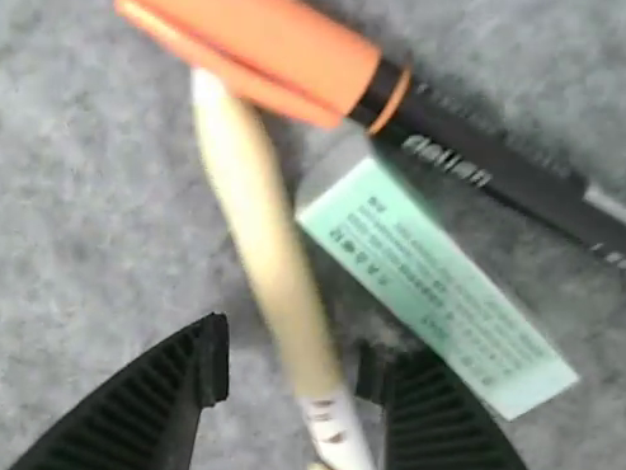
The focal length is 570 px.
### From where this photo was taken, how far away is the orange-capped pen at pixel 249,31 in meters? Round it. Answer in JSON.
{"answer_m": 0.09}

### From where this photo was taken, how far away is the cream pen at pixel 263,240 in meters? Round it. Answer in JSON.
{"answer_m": 0.10}

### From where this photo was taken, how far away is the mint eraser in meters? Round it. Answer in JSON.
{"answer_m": 0.10}

